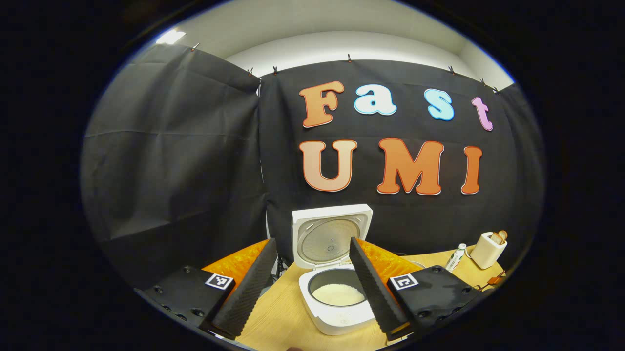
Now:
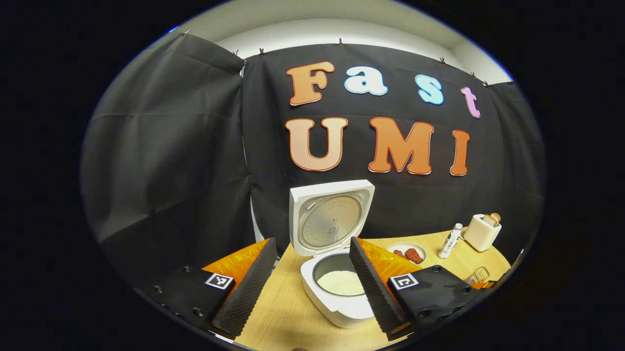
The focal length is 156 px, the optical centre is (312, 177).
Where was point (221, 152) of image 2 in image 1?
[239, 170]
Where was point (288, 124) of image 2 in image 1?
[301, 145]
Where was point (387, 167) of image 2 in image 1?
[395, 189]
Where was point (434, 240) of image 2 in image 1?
[439, 258]
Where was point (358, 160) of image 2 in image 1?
[367, 181]
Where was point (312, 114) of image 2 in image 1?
[323, 137]
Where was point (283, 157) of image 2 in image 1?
[298, 176]
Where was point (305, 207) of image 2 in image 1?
[303, 228]
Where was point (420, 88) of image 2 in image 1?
[429, 104]
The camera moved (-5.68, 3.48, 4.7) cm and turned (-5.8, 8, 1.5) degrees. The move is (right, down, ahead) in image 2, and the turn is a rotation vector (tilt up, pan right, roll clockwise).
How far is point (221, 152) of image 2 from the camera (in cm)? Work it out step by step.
In image 1: (239, 170)
Lens distortion: too large to triangulate
Depth by eye ≈ 70.4 cm
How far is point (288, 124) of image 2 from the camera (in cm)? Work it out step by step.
In image 1: (301, 145)
Lens distortion: too large to triangulate
Depth by eye ≈ 81.8 cm
